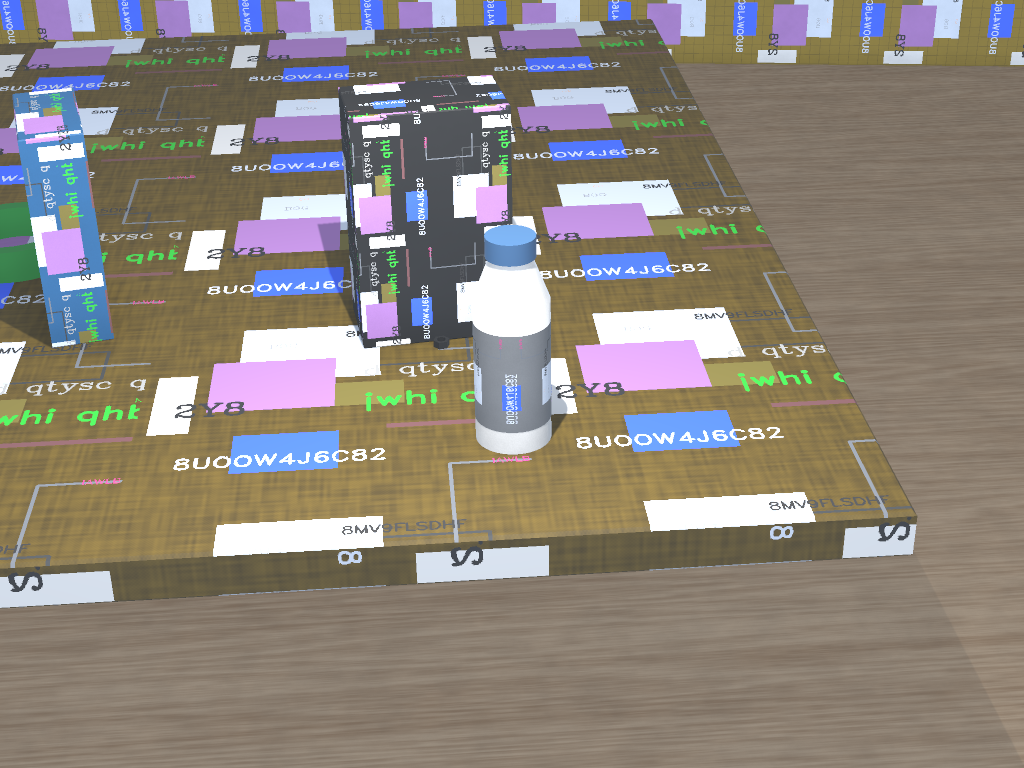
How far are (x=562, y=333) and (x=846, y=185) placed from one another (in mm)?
2625

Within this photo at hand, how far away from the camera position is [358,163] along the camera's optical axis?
3.429ft

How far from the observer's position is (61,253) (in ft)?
3.568

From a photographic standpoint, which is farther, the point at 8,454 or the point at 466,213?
the point at 466,213

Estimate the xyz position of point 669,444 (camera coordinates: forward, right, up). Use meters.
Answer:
(0.993, 0.095, -0.037)

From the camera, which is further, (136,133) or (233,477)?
(136,133)

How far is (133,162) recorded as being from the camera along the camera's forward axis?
1.421 m

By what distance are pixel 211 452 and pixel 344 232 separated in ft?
1.094

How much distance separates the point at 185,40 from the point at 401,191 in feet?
2.504

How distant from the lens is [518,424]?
0.976m

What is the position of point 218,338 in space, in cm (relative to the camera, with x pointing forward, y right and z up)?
(112.6, -20.1, 3.1)

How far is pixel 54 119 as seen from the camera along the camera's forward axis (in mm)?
1078

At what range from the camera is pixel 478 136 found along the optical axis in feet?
3.453

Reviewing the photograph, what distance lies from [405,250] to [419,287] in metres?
0.029

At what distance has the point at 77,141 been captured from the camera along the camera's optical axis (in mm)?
1056

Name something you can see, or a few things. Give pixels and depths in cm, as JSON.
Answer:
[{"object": "bottle", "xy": [512, 345], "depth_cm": 95.0}]

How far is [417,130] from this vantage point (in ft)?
3.420

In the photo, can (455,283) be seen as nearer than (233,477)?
No
